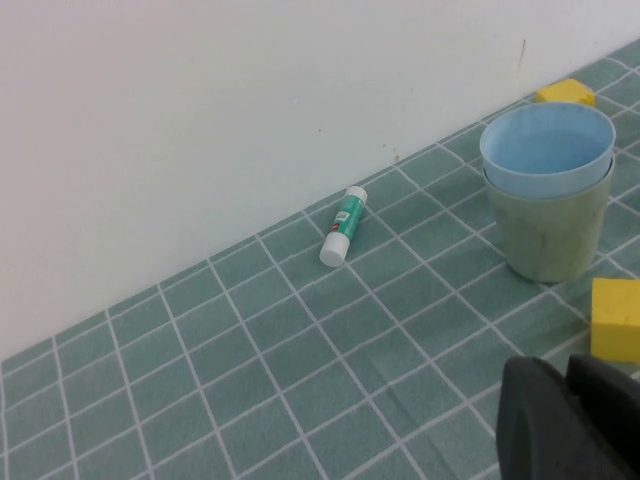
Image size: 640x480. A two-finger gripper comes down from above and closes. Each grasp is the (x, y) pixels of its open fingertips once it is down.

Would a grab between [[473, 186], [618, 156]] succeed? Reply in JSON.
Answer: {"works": true}

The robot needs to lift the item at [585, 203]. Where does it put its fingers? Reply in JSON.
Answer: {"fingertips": [[474, 178], [624, 164]]}

